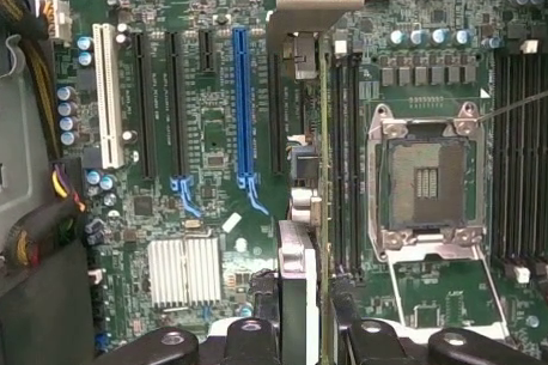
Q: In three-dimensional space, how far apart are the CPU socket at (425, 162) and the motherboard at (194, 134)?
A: 0.146 meters.
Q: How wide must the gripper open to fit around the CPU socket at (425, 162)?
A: 0.077 meters.
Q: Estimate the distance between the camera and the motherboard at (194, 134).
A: 0.293 meters.
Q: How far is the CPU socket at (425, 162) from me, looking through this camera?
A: 0.299 meters.
